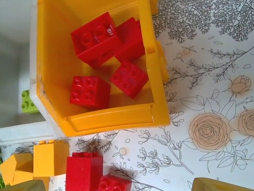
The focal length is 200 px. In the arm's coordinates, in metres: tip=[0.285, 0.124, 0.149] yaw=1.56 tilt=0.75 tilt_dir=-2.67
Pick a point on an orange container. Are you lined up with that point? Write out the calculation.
Orange container: pixel (104, 121)
Going straight down, the gripper lands at: (167, 168)
Gap right in the picture ~ -0.055 m
Gap up in the picture ~ 0.049 m
Picture right, in the arm's axes = (cos(yaw), sin(yaw)) = (cos(1.56), sin(1.56)) = (0.011, 1.000)
Picture up, in the arm's axes = (-sin(yaw), cos(yaw)) = (-1.000, 0.011)
Move = gap right * picture right + gap up * picture up = -0.055 * (0.011, 1.000) + 0.049 * (-1.000, 0.011) = (-0.050, -0.054) m
New position = tip + move = (0.285, 0.124) + (-0.050, -0.054) = (0.235, 0.070) m
Distance to move = sqrt((-0.050)**2 + (-0.054)**2) = 0.074 m
Lined up (within 0.02 m)? 0.074 >= 0.02, so no
